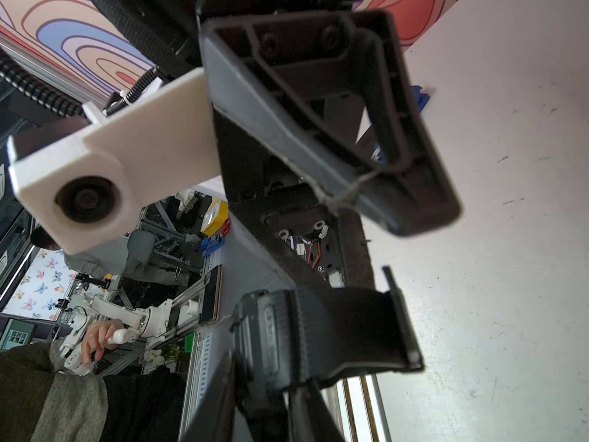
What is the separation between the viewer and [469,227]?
1.108ft

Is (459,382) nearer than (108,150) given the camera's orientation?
No

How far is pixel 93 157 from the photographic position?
83mm

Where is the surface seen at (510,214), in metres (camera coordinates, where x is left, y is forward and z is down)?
(-0.242, 0.315, -0.007)

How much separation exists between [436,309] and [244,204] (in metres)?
0.30

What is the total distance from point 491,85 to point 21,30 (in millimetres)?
949

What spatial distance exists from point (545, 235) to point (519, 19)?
30.6cm

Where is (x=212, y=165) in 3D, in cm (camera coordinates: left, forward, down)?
(4.5, 12.8, -2.7)

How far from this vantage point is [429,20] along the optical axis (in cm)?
56.0

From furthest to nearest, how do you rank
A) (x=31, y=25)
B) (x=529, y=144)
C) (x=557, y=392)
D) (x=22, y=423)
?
(x=22, y=423) > (x=31, y=25) > (x=529, y=144) > (x=557, y=392)

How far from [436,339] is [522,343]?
0.07 metres

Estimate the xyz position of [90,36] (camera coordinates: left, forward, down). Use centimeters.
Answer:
(47.5, 51.6, -39.9)

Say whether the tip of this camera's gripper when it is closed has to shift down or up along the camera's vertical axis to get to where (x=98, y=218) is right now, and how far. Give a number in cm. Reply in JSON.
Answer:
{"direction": "up", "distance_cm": 5.1}

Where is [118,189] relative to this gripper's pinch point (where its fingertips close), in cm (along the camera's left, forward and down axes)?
(6.3, 0.2, -6.3)

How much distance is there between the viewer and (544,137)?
32.1 centimetres

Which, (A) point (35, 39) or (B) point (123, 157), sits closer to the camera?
(B) point (123, 157)

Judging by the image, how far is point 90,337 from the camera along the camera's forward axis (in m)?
0.64

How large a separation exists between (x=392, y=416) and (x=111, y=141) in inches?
15.22

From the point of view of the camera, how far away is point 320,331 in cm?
7.6

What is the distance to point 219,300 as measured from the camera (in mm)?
705

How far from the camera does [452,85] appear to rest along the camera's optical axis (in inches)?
17.02

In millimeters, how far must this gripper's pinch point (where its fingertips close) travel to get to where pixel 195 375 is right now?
723

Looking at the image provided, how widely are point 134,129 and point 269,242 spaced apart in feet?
0.24

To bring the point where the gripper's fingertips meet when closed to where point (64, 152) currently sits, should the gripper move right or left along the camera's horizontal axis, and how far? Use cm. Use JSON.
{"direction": "left", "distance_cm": 7.2}

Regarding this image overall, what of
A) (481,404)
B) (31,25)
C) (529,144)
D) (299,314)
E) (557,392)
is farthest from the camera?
(31,25)

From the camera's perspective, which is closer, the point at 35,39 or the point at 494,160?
the point at 494,160

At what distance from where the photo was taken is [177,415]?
30.14 inches
